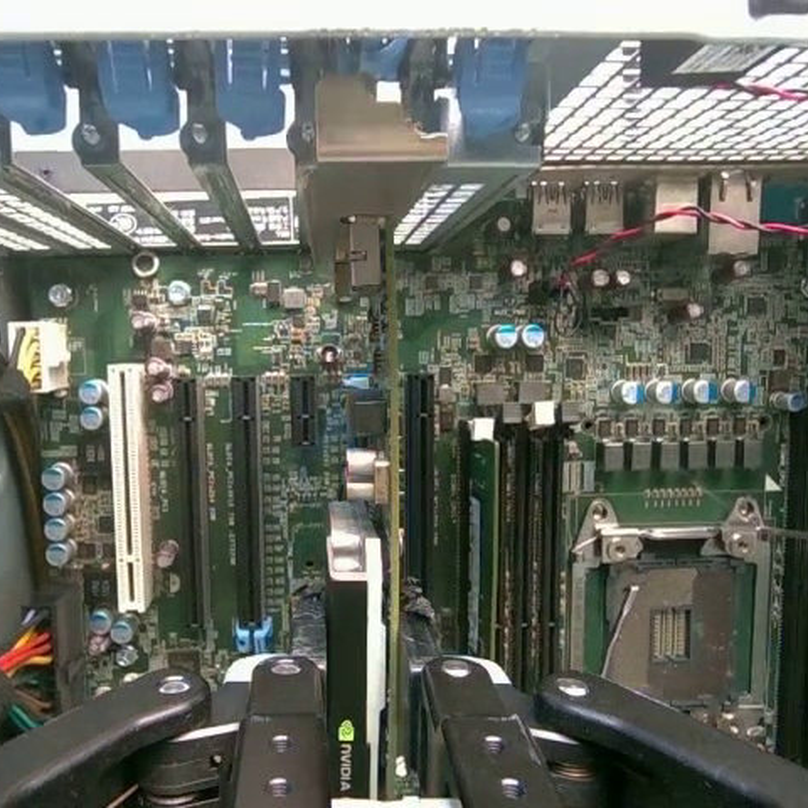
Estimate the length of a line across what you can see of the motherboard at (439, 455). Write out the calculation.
Actual size ≈ 27.4 cm
Endpoints: (41, 422), (786, 484)
Size in pixels = √((786 - 41)² + (484 - 422)²) = 748 px
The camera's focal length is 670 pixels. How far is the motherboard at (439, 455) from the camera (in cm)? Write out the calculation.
Depth = focal length · actual size / size in pixels = 670 · 27.4 / 748 = 24.5 cm
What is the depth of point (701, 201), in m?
0.211
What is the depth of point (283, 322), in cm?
23.5
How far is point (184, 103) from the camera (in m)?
0.121
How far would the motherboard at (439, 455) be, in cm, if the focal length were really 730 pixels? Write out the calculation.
Depth = focal length · actual size / size in pixels = 730 · 27.4 / 748 = 26.7 cm
